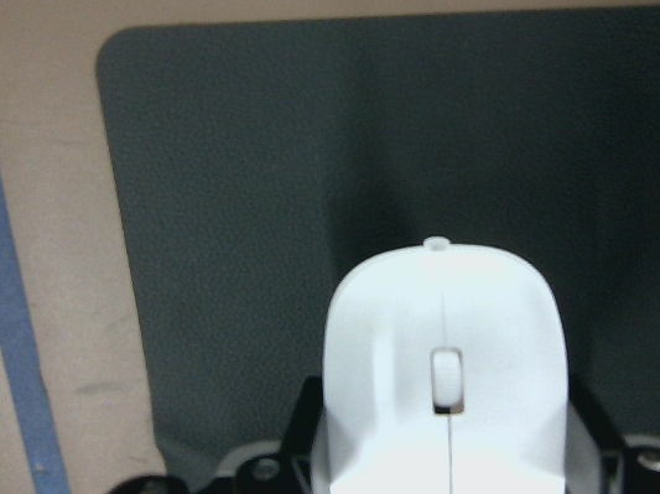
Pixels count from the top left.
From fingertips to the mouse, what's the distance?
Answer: It measures 38 mm.
